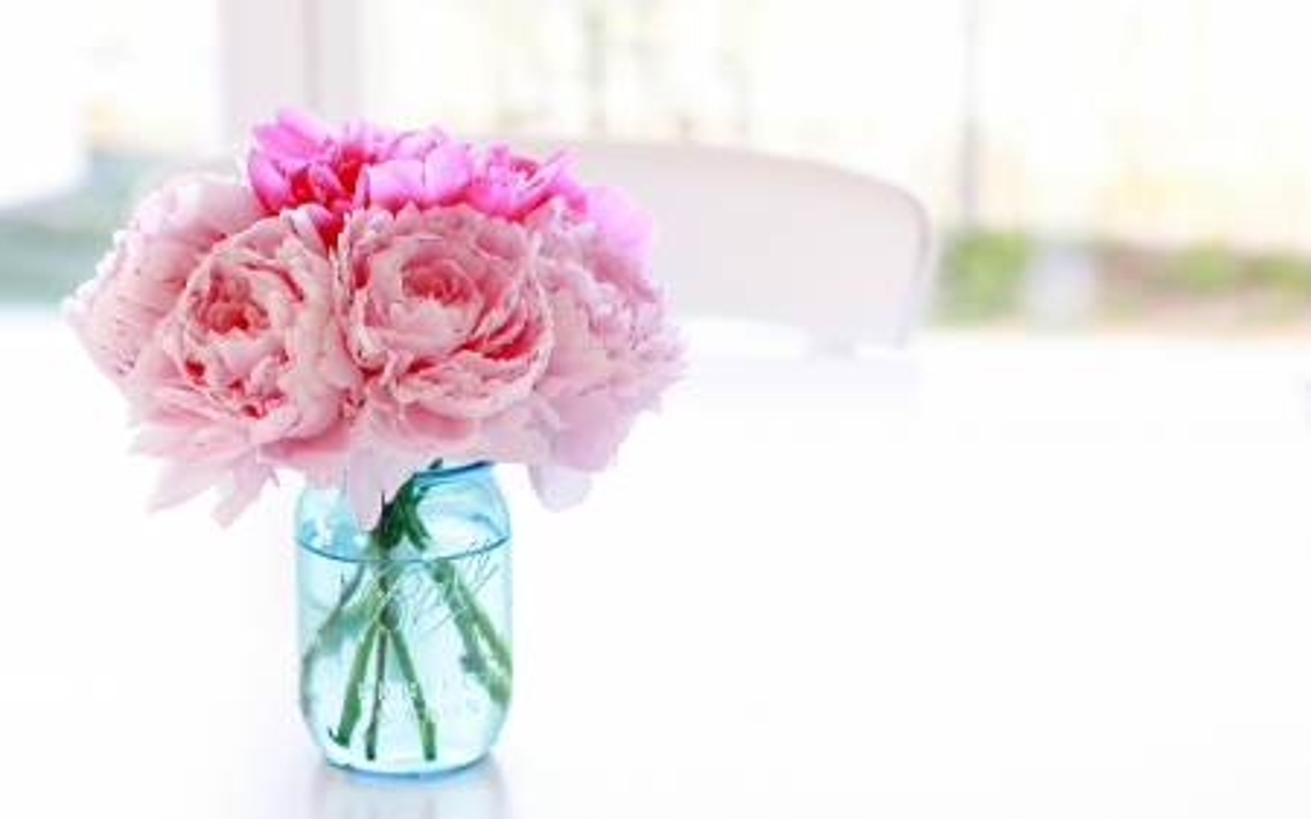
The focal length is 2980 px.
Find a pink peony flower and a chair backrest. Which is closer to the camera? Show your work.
Pink peony flower: at (435, 339), depth ≈ 105.2 cm
Chair backrest: at (758, 237), depth ≈ 194.2 cm
Comparison: 105.2 < 194.2
Closer to the camera: pink peony flower
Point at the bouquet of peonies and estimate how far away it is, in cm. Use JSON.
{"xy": [380, 319], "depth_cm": 105.2}
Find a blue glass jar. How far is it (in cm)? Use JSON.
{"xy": [406, 625], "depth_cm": 114.1}
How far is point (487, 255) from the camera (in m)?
1.070
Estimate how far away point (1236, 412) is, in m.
1.717
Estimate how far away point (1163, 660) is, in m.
1.293
